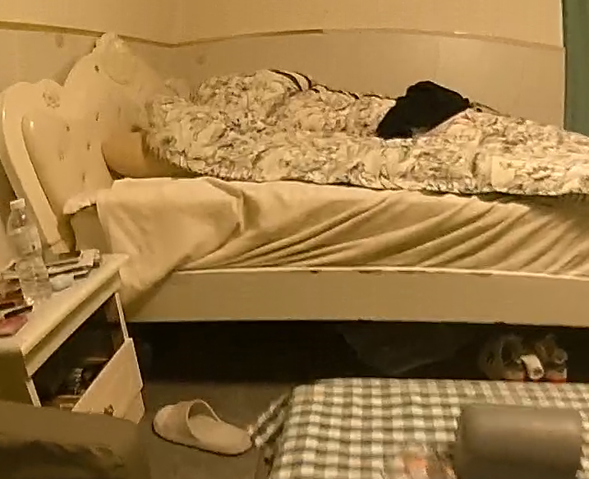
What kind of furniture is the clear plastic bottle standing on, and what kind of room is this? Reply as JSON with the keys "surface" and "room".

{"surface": "nightstand", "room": "bedroom"}

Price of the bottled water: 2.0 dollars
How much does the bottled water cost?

The bottled water costs 2.0 dollars.

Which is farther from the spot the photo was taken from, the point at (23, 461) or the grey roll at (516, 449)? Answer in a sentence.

That would be the point at (23, 461).

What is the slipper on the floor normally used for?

It is worn on the foot, usually indoors.

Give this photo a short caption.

Bedroom with an unmade bed

